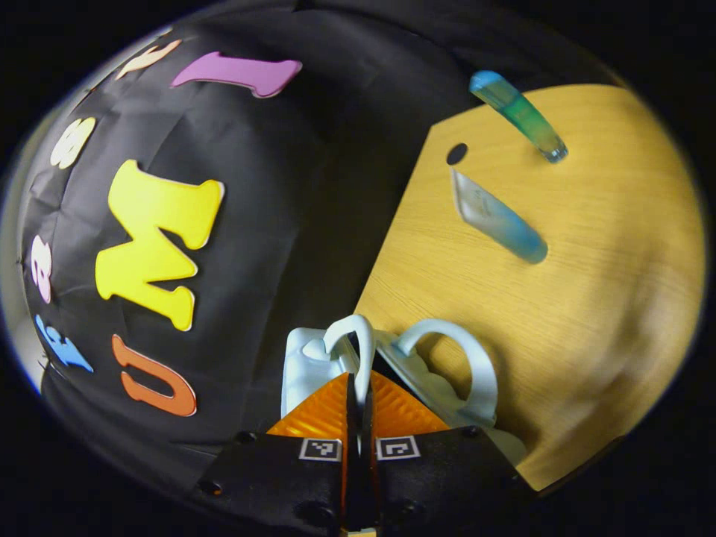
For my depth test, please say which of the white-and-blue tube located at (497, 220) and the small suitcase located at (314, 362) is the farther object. small suitcase
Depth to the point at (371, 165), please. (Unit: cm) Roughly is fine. 43
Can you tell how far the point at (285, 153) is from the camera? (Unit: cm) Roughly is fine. 38
